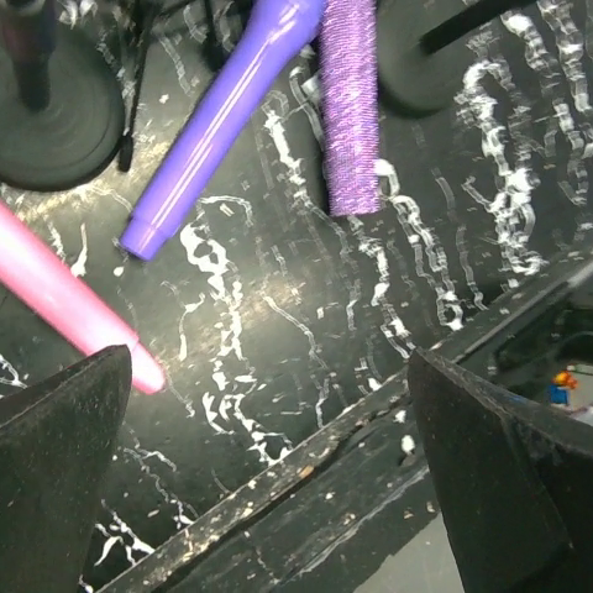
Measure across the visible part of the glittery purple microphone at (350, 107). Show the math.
True span ≈ 4.1 cm
Edge pixels: (322, 108), (375, 107)
Span in pixels = √((375 - 322)² + (108 - 107)²) = 53 px
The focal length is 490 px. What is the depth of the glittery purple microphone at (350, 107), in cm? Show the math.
Distance from the camera = focal length · true span / span in pixels = 490 · 4.1 / 53 = 37.9 cm
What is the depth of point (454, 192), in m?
0.451
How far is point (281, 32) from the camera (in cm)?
32.9
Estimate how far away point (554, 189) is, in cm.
50.6
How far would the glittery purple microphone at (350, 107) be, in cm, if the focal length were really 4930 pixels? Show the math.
Distance from the camera = focal length · true span / span in pixels = 4930 · 4.1 / 53 = 381.4 cm
